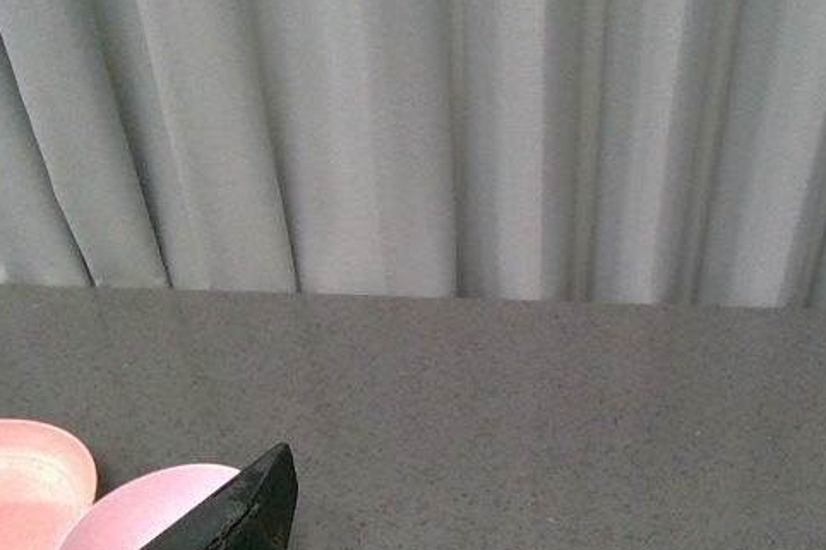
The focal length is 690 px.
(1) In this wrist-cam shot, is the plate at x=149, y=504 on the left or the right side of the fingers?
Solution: Left.
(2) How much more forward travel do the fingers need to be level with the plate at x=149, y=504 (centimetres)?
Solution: About 24.0 cm.
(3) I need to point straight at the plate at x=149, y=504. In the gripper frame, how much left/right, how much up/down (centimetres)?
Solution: Left: 24.0 cm / down: 26.0 cm.
